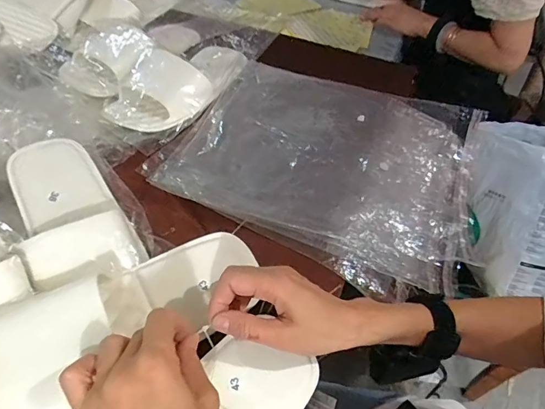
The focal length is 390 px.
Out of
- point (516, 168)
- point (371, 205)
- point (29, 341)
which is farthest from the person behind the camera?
point (516, 168)

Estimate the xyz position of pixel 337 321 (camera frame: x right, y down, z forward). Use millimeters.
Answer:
(54, 95, 315)

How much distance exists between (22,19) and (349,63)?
562 millimetres

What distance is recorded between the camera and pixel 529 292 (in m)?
0.70

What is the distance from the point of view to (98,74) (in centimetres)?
60.2

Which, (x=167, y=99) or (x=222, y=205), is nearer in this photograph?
(x=222, y=205)

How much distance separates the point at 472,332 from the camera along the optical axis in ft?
1.10

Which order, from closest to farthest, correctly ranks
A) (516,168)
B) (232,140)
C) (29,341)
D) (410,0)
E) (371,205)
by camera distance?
(29,341), (371,205), (232,140), (516,168), (410,0)

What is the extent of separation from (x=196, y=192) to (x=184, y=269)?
111 millimetres

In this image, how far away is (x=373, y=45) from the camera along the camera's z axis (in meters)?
0.97

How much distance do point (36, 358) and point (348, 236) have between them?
0.31m

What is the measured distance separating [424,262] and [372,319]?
0.544ft

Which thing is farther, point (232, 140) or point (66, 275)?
point (232, 140)

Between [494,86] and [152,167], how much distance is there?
98.5 centimetres

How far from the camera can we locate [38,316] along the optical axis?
31.9cm

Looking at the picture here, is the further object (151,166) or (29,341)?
(151,166)

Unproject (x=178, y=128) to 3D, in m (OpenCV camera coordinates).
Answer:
(-0.127, -0.105, 0.558)

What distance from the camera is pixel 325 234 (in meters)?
0.44

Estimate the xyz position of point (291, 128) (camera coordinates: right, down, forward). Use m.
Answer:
(0.029, -0.105, 0.545)

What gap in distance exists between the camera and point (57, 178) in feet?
1.44

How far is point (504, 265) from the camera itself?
704mm

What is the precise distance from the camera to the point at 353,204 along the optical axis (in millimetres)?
473

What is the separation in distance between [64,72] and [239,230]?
0.38 meters
